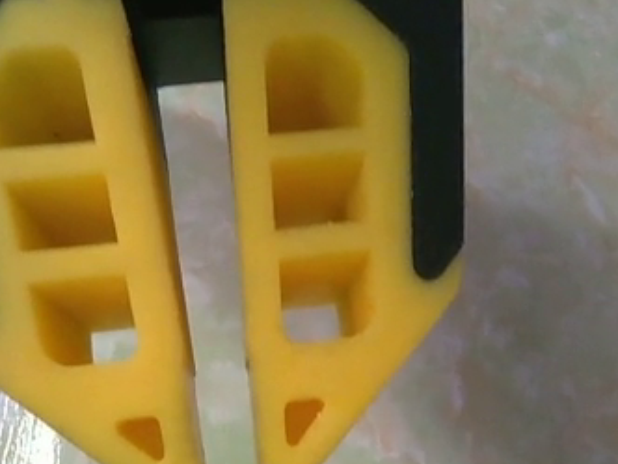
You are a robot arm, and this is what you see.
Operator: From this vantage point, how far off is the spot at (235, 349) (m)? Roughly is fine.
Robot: around 0.31 meters
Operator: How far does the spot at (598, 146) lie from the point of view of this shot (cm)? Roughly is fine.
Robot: around 38 centimeters
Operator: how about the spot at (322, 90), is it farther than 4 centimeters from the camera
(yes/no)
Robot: yes
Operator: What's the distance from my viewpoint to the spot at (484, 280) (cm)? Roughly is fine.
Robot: around 33 centimeters
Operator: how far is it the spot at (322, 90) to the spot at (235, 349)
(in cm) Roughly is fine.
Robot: around 23 centimeters
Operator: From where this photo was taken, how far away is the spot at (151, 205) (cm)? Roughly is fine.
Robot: around 8 centimeters
